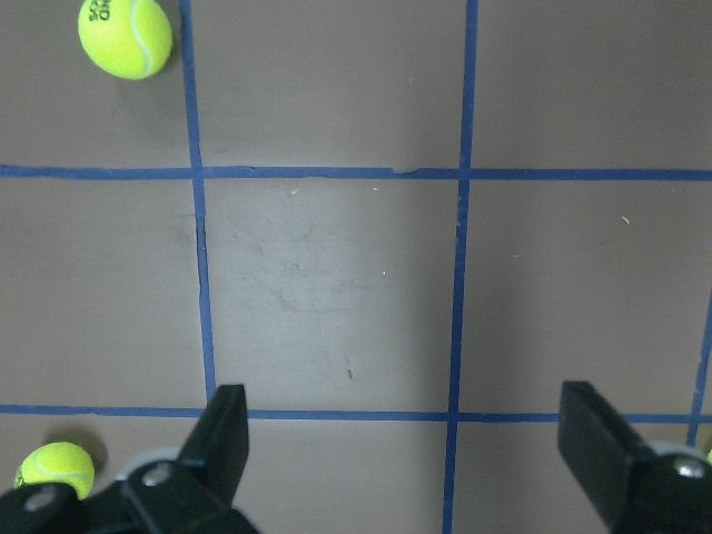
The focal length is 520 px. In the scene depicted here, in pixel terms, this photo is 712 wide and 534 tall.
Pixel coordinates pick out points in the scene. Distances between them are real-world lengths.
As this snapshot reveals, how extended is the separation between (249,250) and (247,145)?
9.5 cm

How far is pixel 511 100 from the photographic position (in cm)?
44.7

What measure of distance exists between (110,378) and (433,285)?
328 millimetres

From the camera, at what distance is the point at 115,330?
1.637ft

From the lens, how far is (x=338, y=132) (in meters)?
0.46

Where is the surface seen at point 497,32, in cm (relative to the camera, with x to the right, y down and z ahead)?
(11.1, -19.4, 43.5)

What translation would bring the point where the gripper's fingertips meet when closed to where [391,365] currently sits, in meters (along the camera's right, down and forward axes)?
(0.013, 0.059, 0.345)

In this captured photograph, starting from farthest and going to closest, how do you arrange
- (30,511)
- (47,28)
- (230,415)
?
1. (47,28)
2. (230,415)
3. (30,511)

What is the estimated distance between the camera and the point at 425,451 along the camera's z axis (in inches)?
20.66

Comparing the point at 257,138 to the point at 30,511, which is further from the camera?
the point at 257,138

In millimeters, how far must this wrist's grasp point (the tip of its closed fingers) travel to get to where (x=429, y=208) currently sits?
326

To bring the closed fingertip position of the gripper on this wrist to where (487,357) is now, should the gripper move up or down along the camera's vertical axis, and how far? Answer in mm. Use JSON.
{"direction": "down", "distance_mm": 51}

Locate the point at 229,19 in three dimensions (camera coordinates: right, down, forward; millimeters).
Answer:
(-113, -206, 434)

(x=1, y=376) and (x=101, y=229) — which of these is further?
(x=1, y=376)

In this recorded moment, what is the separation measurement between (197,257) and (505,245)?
284 millimetres

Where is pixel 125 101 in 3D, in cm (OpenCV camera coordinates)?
(-20.8, -14.2, 45.0)

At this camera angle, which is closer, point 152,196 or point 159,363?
point 152,196

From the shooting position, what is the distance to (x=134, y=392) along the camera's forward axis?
1.685 feet

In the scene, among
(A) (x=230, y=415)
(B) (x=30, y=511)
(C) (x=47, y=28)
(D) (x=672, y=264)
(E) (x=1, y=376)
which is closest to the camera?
(B) (x=30, y=511)

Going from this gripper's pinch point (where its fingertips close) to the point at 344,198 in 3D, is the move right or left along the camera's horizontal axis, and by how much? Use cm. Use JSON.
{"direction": "left", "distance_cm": 3.0}

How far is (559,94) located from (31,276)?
1.661 ft

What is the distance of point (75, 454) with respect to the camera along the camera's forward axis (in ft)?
1.65

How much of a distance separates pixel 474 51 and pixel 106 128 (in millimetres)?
326

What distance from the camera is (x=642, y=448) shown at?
10.8cm

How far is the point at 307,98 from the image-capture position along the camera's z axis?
448 mm

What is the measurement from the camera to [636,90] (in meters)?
0.44

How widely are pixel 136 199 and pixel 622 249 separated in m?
0.45
